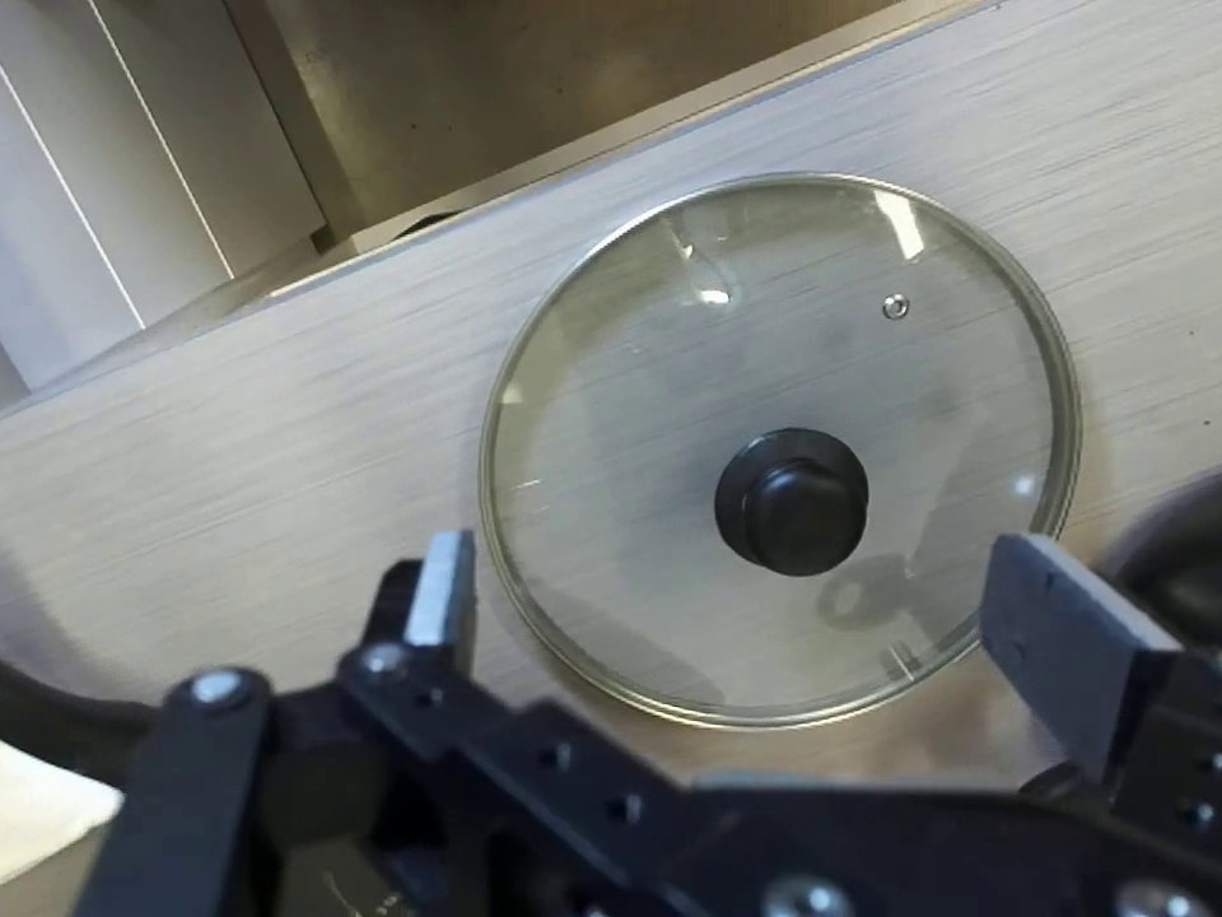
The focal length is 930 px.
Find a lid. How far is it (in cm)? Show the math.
Pixel: (779, 431)
Opposite edges: (603, 686), (947, 211)
Span in pixels = √((947 − 603)² + (686 − 211)²) = 586 px
Real span ≈ 25.1 cm
Depth = focal length × real span ÷ span in pixels = 930 × 25.1 ÷ 586 = 39.8 cm
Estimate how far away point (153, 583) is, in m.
0.425
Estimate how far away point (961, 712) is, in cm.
44.8
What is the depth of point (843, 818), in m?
0.088
